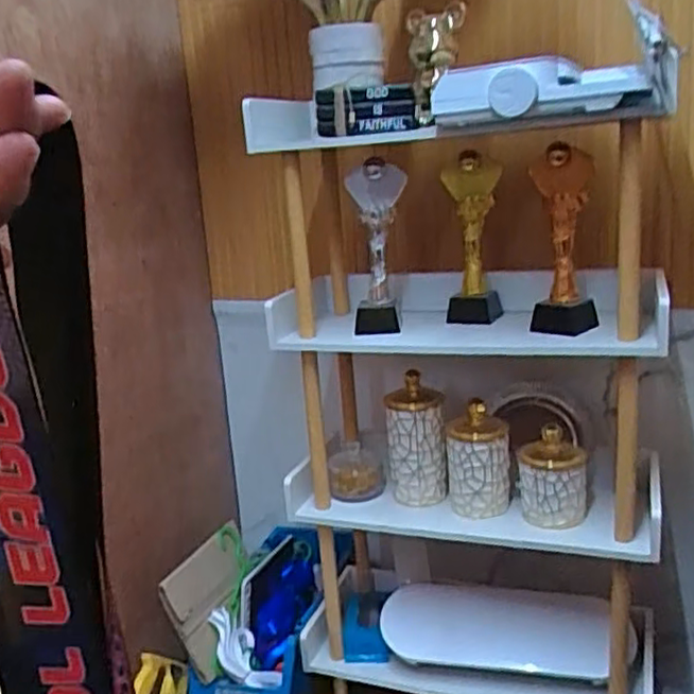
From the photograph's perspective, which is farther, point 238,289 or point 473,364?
point 238,289

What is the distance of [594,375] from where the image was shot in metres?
1.351

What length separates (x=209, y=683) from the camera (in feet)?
4.260

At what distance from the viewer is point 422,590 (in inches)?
54.02

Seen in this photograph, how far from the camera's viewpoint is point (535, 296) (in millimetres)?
1245

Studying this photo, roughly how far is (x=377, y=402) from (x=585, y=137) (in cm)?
60.6

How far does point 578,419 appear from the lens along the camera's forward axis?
139.1 centimetres

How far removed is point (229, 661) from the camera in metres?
1.342

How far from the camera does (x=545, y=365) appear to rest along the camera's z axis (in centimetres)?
131.8

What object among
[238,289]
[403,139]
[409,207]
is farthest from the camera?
[238,289]

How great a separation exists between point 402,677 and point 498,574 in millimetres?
261

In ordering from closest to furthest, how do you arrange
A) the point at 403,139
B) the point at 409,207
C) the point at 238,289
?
the point at 403,139 → the point at 409,207 → the point at 238,289

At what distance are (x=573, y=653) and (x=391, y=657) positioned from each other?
0.318 meters

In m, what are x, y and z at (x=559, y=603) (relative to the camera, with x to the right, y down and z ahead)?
(0.382, 0.460, 1.301)

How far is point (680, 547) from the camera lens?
1432 millimetres

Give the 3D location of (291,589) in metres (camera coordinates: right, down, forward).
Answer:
(-0.113, 0.493, 1.475)

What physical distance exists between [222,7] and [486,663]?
1.359 meters

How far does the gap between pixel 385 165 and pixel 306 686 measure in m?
1.001

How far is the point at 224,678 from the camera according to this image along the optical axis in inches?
51.87

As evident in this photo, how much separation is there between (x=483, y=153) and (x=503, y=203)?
0.310ft

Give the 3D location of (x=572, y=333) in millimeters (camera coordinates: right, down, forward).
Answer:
(344, -20, 1105)

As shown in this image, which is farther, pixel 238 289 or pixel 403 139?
pixel 238 289

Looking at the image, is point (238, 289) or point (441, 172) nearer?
point (441, 172)
